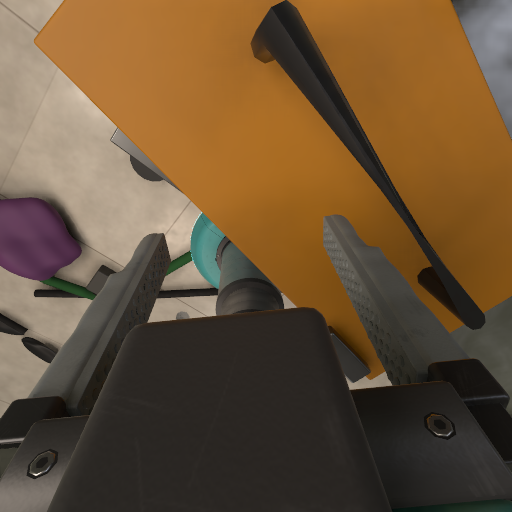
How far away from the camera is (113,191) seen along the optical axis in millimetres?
1269

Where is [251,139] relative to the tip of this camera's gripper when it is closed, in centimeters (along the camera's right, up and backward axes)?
(0.3, 6.1, -2.6)

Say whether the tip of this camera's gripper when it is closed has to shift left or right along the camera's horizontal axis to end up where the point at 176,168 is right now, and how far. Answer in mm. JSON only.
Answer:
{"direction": "left", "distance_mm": 43}

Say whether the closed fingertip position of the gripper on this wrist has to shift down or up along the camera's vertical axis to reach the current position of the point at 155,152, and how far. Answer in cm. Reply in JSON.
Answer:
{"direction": "up", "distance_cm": 5.3}

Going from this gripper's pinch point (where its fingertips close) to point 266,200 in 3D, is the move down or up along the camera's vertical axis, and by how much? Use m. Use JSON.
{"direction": "up", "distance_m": 0.027}

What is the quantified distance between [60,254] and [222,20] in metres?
1.324

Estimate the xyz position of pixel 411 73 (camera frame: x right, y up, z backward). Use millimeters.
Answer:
(88, 104, -184)

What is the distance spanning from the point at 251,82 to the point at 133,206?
1228 mm

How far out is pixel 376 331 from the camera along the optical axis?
0.327ft

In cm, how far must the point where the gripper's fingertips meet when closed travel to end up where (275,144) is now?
6.7

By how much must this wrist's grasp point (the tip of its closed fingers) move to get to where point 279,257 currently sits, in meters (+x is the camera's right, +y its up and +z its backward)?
(0.022, -0.010, -0.063)

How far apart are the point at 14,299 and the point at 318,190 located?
174.7cm

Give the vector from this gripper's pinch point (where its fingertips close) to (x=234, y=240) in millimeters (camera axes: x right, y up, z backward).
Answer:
(-9, 2, -55)

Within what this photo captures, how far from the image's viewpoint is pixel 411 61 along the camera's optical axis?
18.1 centimetres

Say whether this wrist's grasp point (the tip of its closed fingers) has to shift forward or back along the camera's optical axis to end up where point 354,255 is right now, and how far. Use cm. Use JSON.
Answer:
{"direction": "back", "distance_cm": 4.2}

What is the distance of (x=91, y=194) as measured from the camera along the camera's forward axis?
1272mm

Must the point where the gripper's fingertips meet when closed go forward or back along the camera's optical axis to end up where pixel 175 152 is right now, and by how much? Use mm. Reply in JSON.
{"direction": "forward", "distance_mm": 26}

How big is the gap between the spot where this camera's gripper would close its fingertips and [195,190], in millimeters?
60

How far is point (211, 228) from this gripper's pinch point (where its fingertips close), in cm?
77.6

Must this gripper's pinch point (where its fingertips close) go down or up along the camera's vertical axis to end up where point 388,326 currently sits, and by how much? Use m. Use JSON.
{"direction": "down", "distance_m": 0.029}
